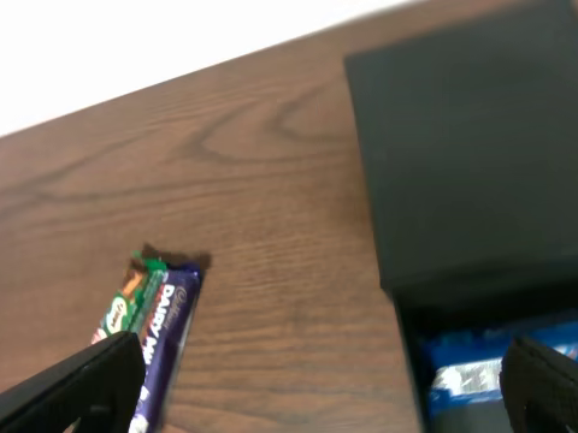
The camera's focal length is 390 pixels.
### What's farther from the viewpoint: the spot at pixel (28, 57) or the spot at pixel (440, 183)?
The spot at pixel (28, 57)

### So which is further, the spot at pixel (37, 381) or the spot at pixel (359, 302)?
The spot at pixel (359, 302)

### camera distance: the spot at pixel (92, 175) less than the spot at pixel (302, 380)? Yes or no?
No

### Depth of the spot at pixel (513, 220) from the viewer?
8.1 inches

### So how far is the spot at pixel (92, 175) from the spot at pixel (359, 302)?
12.5 inches

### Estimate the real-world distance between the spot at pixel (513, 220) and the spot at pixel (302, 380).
7.1 inches

